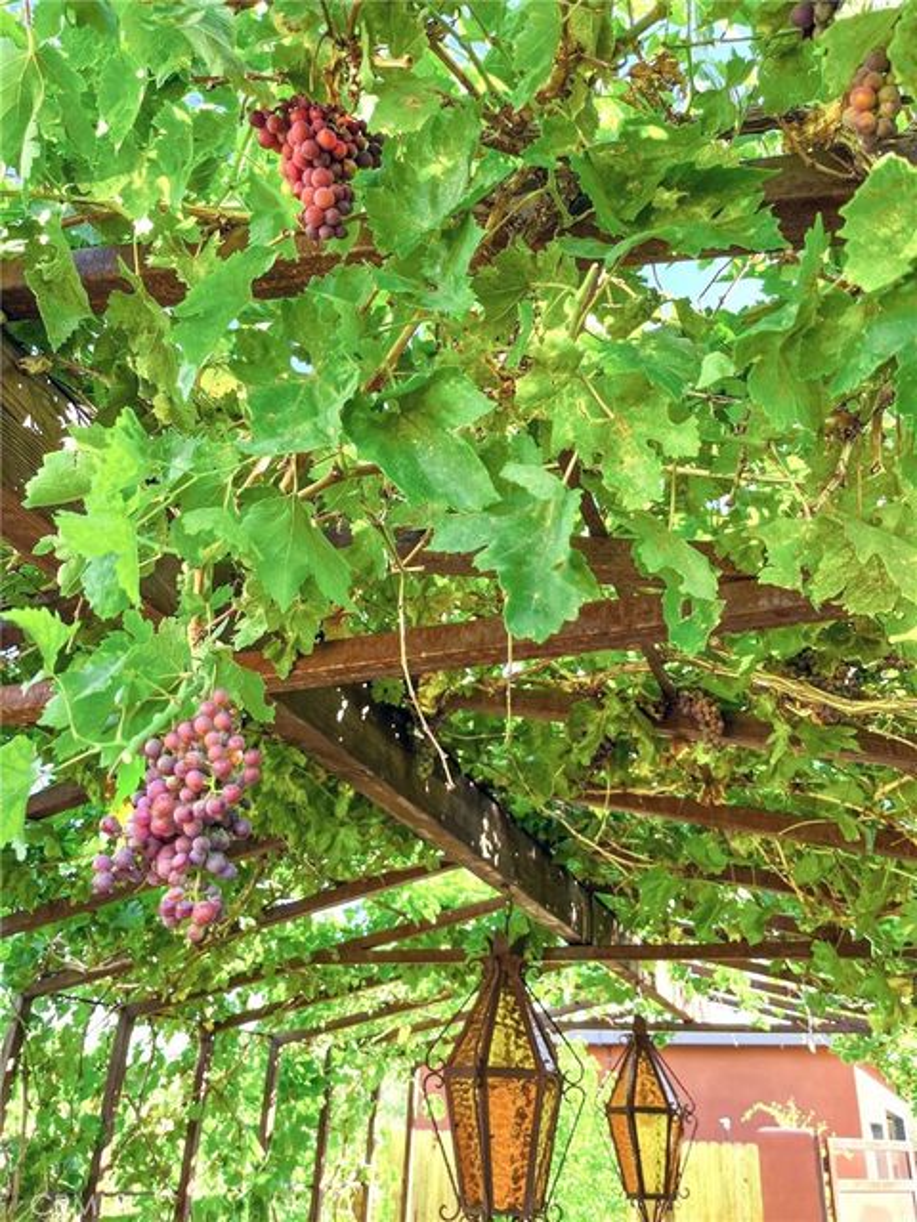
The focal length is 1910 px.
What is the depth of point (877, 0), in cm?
255.6
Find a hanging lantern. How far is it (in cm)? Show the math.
Pixel: (501, 1096)
Edges: (501, 1217), (503, 938)
Size in pixels = sqrt((503 - 501)^2 + (1217 - 938)^2) = 279 px
True size: about 70.0 cm
Distance = focal length * true size / size in pixels = 1910 * 70.0 / 279 = 479.2 cm
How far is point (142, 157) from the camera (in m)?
2.951
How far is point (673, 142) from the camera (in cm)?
275.4
